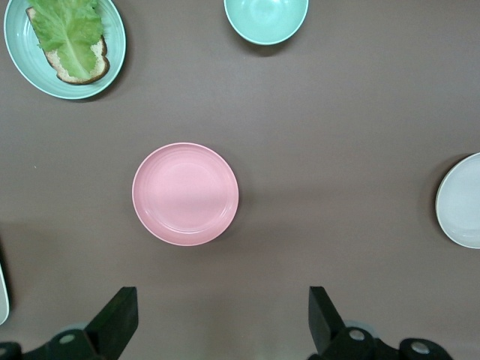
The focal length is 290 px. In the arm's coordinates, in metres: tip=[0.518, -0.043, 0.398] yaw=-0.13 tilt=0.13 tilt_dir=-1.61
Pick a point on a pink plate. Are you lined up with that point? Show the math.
Pink plate: at (184, 194)
Going straight down, the gripper lands at: (234, 173)
Error right in the image ≈ -0.095 m
Error up in the image ≈ -0.042 m
Image right, in the arm's axes = (cos(yaw), sin(yaw)) = (cos(-0.13), sin(-0.13)) = (0.992, -0.130)
Image up, in the arm's axes = (-sin(yaw), cos(yaw)) = (0.130, 0.992)
Move = error right × image right + error up × image up = -0.095 × (0.992, -0.130) + (-0.042) × (0.130, 0.992) = (-0.100, -0.029) m
New position = tip + move = (0.518, -0.043) + (-0.100, -0.029) = (0.418, -0.072) m
Distance to move = √((-0.100)² + (-0.029)²) = 0.104 m
Lined up (within 0.02 m)? 0.104 ≥ 0.02, so no
